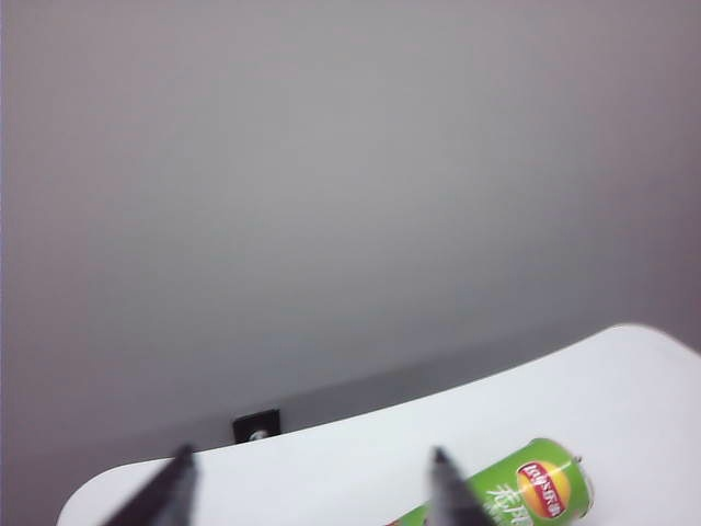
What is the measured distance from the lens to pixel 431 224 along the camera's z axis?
34.69 inches

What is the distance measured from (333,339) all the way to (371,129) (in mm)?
385

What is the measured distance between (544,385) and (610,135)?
57.2 centimetres

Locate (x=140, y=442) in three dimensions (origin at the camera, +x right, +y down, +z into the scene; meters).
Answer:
(-0.383, 0.311, 0.874)

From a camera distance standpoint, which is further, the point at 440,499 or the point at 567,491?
the point at 567,491

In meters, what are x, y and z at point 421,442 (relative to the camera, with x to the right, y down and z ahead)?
(0.063, 0.181, 0.508)

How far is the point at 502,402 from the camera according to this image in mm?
559

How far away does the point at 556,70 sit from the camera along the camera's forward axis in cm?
83.3

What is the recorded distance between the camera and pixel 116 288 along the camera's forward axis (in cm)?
73.9

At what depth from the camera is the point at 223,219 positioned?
0.749 metres

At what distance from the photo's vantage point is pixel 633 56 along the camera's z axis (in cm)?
86.9

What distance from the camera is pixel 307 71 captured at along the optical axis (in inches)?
27.40

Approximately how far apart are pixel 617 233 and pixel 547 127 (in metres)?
0.330

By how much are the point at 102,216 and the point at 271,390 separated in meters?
0.425

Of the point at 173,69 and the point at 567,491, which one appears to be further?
the point at 173,69

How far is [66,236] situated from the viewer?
68.4 centimetres

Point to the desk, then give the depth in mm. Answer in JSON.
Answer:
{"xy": [613, 384], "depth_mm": 583}

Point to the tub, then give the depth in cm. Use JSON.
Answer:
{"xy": [537, 494], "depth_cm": 37.4}

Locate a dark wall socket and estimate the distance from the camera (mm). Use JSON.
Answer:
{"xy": [257, 425], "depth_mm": 941}

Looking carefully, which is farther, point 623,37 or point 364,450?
point 623,37
